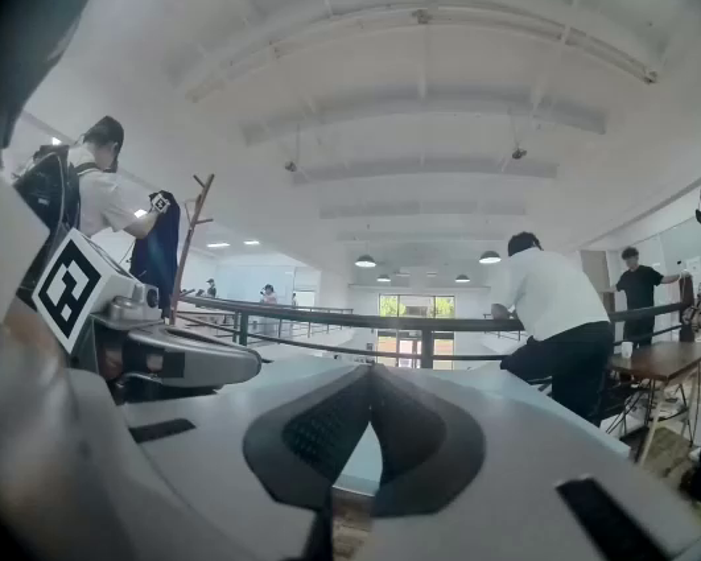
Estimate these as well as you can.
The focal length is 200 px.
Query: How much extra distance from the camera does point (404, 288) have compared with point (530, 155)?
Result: 4.26 metres.
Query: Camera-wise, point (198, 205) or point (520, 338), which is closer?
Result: Point (198, 205).
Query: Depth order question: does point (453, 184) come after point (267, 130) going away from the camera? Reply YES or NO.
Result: YES.
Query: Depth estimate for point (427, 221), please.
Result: 5.00 metres.
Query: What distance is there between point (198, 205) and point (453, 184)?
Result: 4.29 metres.
